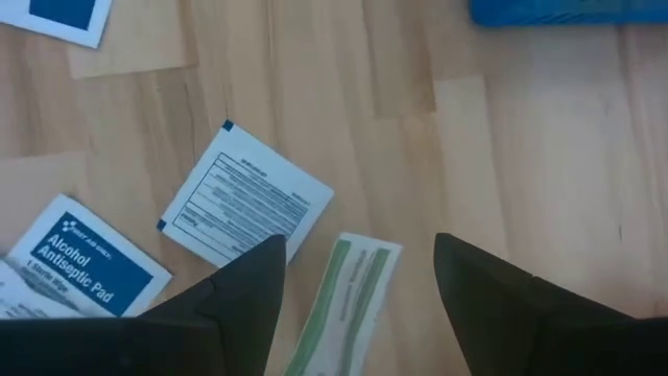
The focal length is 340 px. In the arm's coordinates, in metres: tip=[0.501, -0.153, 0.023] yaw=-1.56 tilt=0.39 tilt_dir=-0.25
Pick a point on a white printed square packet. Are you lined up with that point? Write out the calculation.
White printed square packet: at (247, 209)
Going straight down, the gripper lands at: (350, 236)
Error right in the image ≈ -0.041 m
Error up in the image ≈ 0.011 m
Image right, in the arm's axes = (cos(yaw), sin(yaw)) = (cos(-1.56), sin(-1.56)) = (0.011, -1.000)
Image up, in the arm's axes = (-sin(yaw), cos(yaw)) = (1.000, 0.011)
Move = error right · image right + error up · image up = -0.041 · (0.011, -1.000) + 0.011 · (1.000, 0.011) = (0.011, 0.041) m
New position = tip + move = (0.501, -0.153) + (0.011, 0.041) = (0.512, -0.112) m
Length of the move = √(0.011² + 0.041²) = 0.042 m
Lined up (within 0.02 m)? 0.042 ≥ 0.02, so no
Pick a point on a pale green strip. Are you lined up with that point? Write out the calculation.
Pale green strip: at (344, 303)
Going straight down, the gripper lands at: (350, 236)
Error right in the image ≈ -0.002 m
Error up in the image ≈ -0.027 m
Image right, in the arm's axes = (cos(yaw), sin(yaw)) = (cos(-1.56), sin(-1.56)) = (0.011, -1.000)
Image up, in the arm's axes = (-sin(yaw), cos(yaw)) = (1.000, 0.011)
Move = error right · image right + error up · image up = -0.002 · (0.011, -1.000) + (-0.027) · (1.000, 0.011) = (-0.027, 0.002) m
New position = tip + move = (0.501, -0.153) + (-0.027, 0.002) = (0.474, -0.151) m
Length of the move = √((-0.027)² + 0.002²) = 0.027 m
Lined up (within 0.02 m)? 0.027 ≥ 0.02, so no
